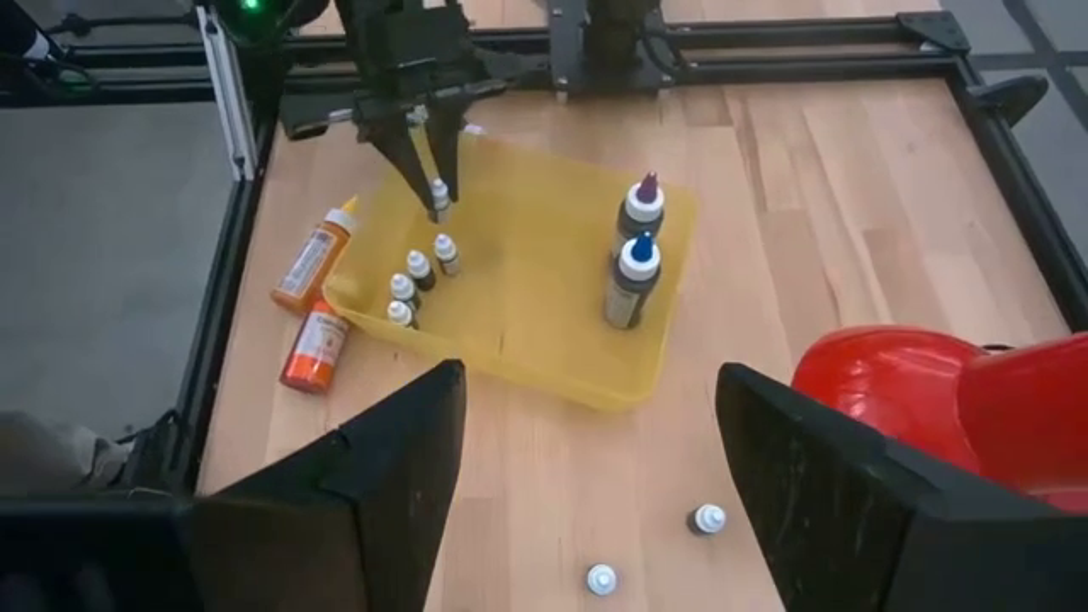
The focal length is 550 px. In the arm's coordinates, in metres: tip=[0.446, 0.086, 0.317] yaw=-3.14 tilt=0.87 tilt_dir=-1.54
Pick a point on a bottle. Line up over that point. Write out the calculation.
Bottle: at (296, 294)
Where the gripper would land: (572, 552)
Gap right in the image ~ -0.221 m
Gap up in the image ~ 0.186 m
Image right, in the arm's axes = (cos(yaw), sin(yaw)) = (cos(-3.14), sin(-3.14)) = (-1.000, -0.002)
Image up, in the arm's axes = (-sin(yaw), cos(yaw)) = (0.002, -1.000)
Move = gap right * image right + gap up * image up = -0.221 * (-1.000, -0.002) + 0.186 * (0.002, -1.000) = (0.221, -0.186) m
New position = tip + move = (0.446, 0.086) + (0.221, -0.186) = (0.667, -0.100) m
Length of the move = sqrt(0.221**2 + (-0.186)**2) = 0.289 m
Lined up before the move (within 0.02 m)? 0.289 >= 0.02, so no
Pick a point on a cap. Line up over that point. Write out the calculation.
Cap: at (602, 575)
Where the gripper would land: (572, 552)
Gap right in the image ~ 0.020 m
Gap up in the image ~ -0.015 m
Image right, in the arm's axes = (cos(yaw), sin(yaw)) = (cos(-3.14), sin(-3.14)) = (-1.000, -0.002)
Image up, in the arm's axes = (-sin(yaw), cos(yaw)) = (0.002, -1.000)
Move = gap right * image right + gap up * image up = 0.020 * (-1.000, -0.002) + (-0.015) * (0.002, -1.000) = (-0.020, 0.015) m
New position = tip + move = (0.446, 0.086) + (-0.020, 0.015) = (0.426, 0.101) m
Length of the move = sqrt((-0.020)**2 + 0.015**2) = 0.025 m
Lined up before the move (within 0.02 m)? 0.025 >= 0.02, so no
